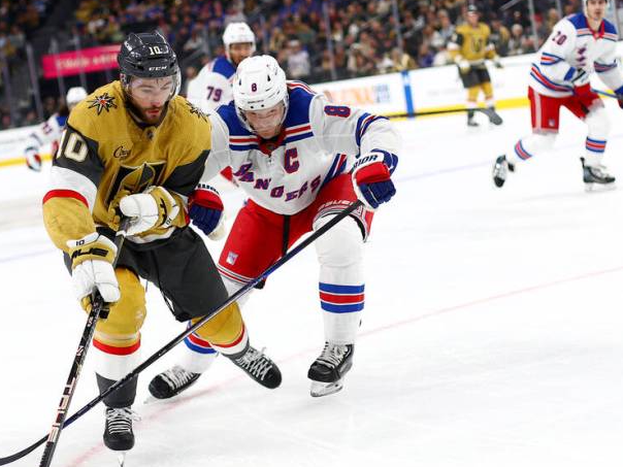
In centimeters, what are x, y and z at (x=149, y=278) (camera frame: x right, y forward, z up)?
(-50, 336, -14)

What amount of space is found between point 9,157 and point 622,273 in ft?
50.9

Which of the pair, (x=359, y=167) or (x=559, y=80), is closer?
(x=359, y=167)

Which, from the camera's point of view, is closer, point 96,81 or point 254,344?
point 254,344

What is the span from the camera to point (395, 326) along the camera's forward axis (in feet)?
14.4

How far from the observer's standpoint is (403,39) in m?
15.7

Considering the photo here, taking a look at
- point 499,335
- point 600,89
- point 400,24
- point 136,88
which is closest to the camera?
point 136,88

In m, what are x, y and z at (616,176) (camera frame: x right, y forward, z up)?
(2.08, 7.41, 0.39)

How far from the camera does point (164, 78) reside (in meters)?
3.04

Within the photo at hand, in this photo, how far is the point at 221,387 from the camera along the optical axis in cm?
386

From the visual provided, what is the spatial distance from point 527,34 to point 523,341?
35.7 ft

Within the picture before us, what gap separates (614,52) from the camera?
7.13 metres

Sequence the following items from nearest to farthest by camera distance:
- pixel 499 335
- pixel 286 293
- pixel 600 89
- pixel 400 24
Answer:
pixel 499 335, pixel 286 293, pixel 600 89, pixel 400 24

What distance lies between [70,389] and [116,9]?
1943cm

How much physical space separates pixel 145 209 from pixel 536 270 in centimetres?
238

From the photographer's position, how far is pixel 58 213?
2.95 meters

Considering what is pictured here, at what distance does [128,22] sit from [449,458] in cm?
1861

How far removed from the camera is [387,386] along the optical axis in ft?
11.7

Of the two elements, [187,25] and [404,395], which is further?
[187,25]

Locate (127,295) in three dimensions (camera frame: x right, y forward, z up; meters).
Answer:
(-0.53, 3.13, -0.18)

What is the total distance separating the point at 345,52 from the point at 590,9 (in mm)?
9666

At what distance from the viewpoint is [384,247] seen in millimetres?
6250

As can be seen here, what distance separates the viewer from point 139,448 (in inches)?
130
